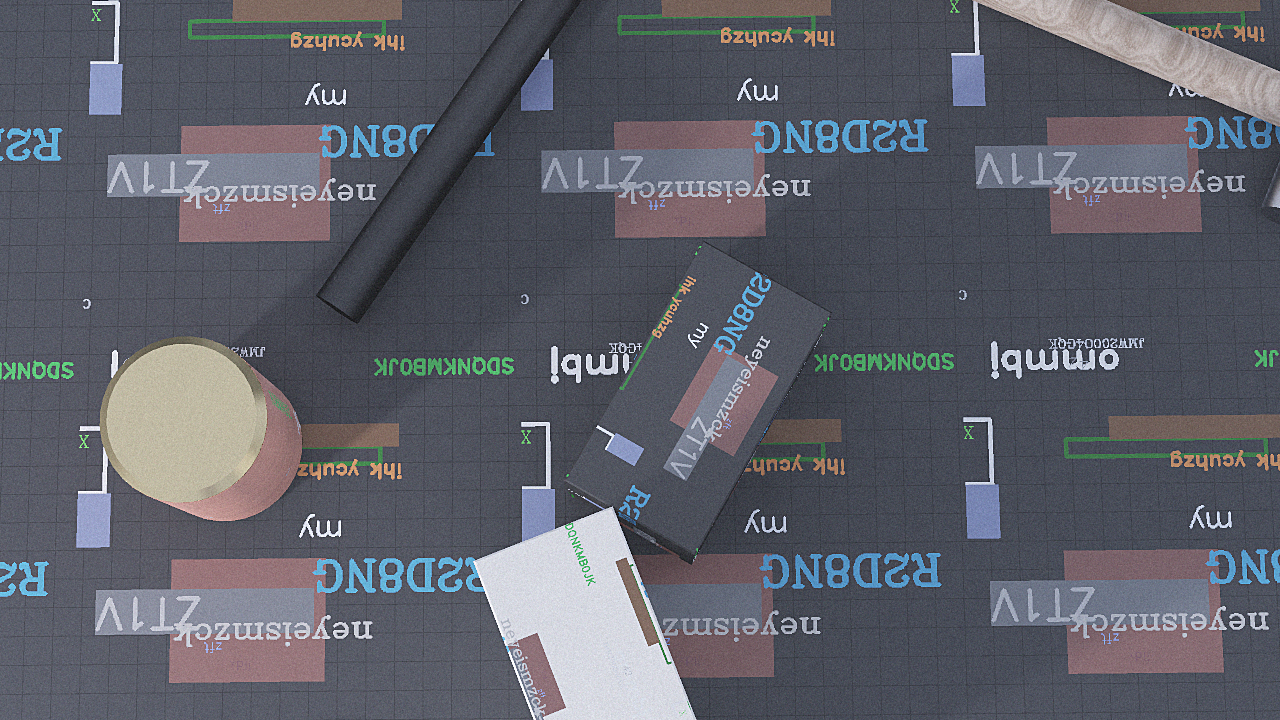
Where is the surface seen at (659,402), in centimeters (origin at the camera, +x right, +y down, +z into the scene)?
(0.9, 1.9, 100.3)

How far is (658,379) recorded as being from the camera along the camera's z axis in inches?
39.55

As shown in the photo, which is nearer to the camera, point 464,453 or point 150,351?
point 150,351

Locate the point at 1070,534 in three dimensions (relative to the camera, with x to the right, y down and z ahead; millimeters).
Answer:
(209, 85, 1068)

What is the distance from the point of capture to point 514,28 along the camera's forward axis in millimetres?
1082

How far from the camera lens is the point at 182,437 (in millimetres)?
965

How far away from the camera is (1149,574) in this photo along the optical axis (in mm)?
1065

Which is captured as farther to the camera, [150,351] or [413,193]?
[413,193]

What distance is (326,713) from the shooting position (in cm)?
105.6

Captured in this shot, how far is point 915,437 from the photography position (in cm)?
107.6

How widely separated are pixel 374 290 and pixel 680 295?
15.8cm

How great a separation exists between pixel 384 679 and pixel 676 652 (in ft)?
0.463

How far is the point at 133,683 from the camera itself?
1.058 m

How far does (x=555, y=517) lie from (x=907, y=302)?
0.667 feet

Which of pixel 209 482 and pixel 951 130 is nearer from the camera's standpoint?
pixel 209 482

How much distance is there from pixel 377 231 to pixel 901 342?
26.2 cm

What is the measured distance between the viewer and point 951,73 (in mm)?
1104

